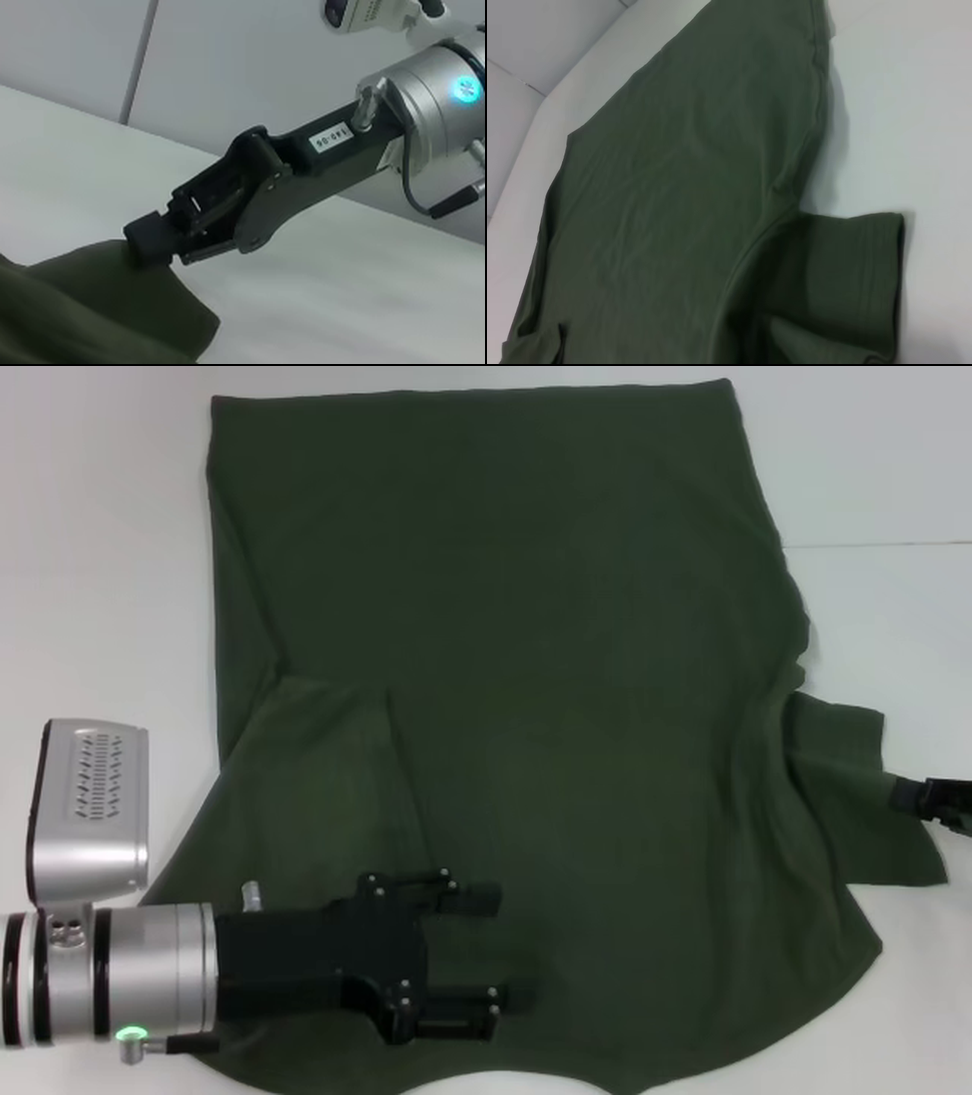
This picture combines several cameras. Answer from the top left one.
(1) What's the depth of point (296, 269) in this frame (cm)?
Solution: 61.1
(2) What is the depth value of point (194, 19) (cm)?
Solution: 79.1
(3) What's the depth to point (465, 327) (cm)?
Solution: 59.7
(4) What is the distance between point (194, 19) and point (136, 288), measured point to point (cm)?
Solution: 37.0
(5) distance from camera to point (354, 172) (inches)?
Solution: 19.7
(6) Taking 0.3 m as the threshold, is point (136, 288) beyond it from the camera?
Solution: yes
